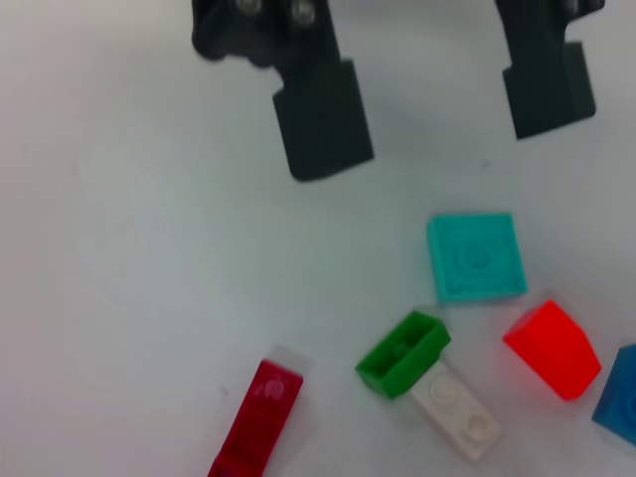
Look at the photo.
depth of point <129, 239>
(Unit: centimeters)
22.1

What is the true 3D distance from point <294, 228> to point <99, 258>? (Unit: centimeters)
7.2

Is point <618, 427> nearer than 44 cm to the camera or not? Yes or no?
Yes

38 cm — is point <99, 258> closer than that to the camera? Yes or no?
Yes

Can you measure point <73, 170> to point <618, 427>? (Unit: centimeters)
21.9

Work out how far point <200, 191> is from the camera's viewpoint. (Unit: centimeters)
23.2

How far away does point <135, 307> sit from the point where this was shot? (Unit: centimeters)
21.3

